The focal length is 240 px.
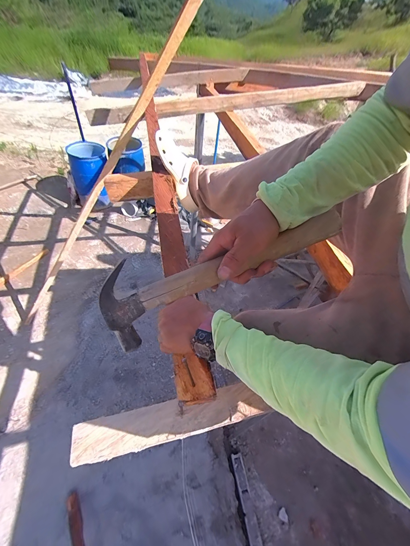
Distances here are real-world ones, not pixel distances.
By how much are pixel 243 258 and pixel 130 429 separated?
0.331 meters

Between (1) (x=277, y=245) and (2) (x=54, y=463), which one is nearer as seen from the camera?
(1) (x=277, y=245)

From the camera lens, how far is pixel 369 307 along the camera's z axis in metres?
0.356

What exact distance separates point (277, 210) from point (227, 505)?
7.589 feet

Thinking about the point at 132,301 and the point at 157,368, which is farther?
the point at 157,368

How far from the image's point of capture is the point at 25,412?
1.675 metres

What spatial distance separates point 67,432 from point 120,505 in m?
0.601

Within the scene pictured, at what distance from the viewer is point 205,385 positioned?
378 mm

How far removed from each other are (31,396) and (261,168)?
7.163 ft

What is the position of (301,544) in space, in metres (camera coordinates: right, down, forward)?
(0.720, 2.018, 1.754)

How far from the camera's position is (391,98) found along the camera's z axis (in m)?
0.299

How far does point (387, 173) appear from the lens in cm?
33.4

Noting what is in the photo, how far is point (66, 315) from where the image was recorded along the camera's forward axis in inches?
87.66

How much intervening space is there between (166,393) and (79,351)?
0.848m

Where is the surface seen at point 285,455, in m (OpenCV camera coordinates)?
(0.711, 1.617, 2.087)

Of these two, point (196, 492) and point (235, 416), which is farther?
point (196, 492)

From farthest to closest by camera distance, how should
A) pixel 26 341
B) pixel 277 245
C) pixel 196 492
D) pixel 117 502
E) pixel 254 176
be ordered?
pixel 26 341
pixel 196 492
pixel 117 502
pixel 254 176
pixel 277 245

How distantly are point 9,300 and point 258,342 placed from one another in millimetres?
2447

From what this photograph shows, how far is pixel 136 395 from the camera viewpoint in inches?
74.10

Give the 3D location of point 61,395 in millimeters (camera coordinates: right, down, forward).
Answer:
(-1106, 942, 1815)

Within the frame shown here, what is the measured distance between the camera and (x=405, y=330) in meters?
0.313

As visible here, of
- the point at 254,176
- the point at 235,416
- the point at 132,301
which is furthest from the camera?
the point at 254,176

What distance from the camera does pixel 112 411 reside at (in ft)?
6.055
